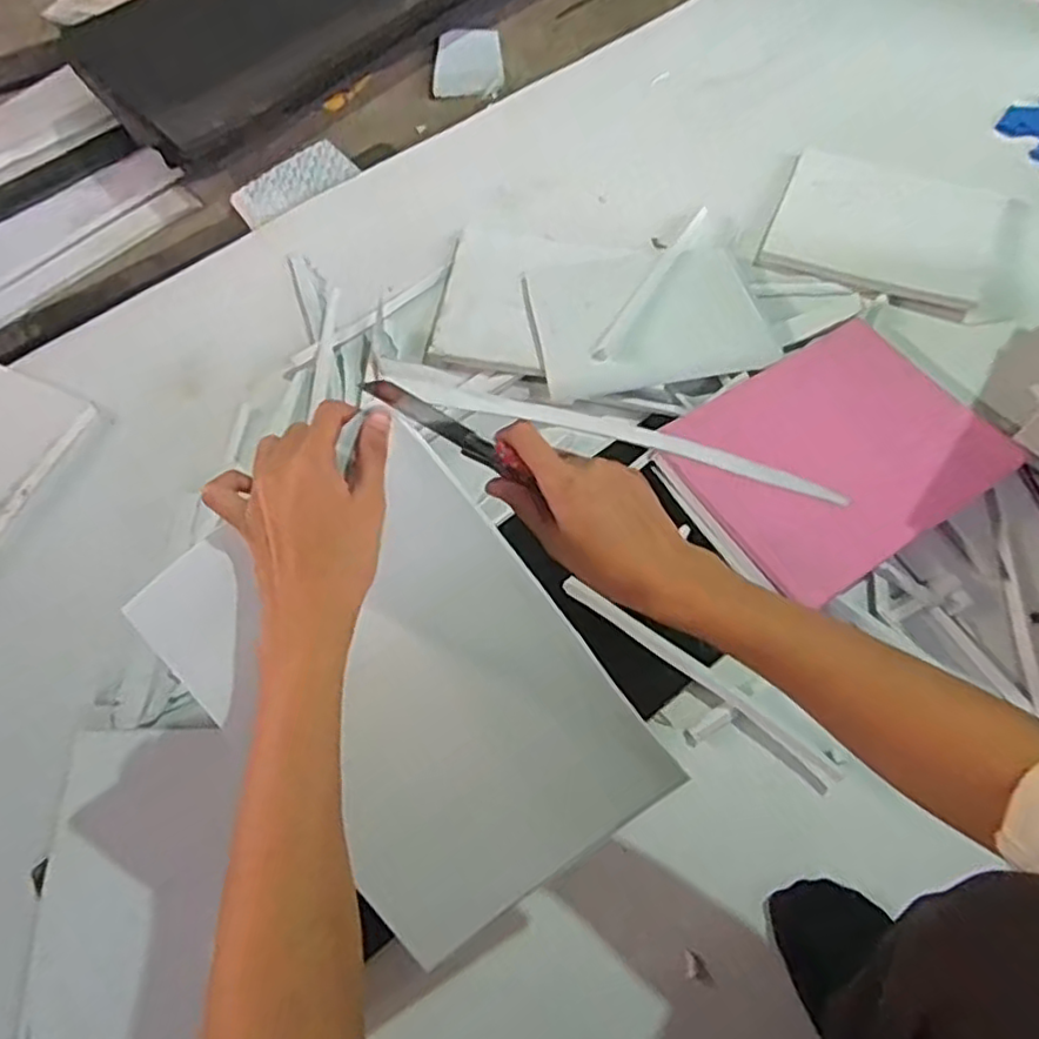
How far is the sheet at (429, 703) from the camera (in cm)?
41.1
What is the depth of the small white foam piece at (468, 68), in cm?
112.0
